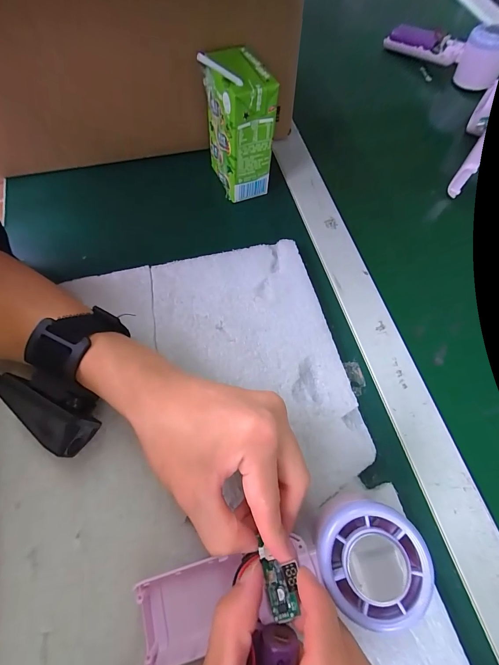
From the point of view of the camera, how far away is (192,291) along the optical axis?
28.3cm

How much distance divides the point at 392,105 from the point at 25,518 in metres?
0.732

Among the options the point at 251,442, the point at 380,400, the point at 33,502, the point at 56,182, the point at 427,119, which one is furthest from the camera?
the point at 427,119

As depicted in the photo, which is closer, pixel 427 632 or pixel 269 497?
pixel 269 497

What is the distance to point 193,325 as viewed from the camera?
0.270 meters

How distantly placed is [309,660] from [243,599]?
0.131ft

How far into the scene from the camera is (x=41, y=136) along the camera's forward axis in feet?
1.007

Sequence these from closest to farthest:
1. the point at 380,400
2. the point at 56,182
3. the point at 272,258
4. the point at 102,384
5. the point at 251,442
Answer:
1. the point at 251,442
2. the point at 102,384
3. the point at 380,400
4. the point at 272,258
5. the point at 56,182

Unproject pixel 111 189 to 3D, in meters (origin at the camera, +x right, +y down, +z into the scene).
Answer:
(-0.151, -0.156, 0.343)

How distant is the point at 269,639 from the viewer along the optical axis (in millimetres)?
159

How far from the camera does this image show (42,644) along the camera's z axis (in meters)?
0.184

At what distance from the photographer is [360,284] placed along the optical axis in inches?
12.15

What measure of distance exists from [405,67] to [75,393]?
0.648 m

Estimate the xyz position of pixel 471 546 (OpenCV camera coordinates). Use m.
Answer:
(0.156, 0.150, 0.221)

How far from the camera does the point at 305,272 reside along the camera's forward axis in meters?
0.294

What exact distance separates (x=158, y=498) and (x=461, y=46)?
2.169 feet

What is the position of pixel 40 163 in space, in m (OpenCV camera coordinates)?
(-0.221, -0.179, 0.332)

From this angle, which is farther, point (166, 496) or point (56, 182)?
point (56, 182)

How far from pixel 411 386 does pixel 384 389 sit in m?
0.023

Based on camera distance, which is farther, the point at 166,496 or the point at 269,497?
the point at 166,496

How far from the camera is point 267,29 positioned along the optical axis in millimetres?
311

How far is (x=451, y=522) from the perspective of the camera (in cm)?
22.6
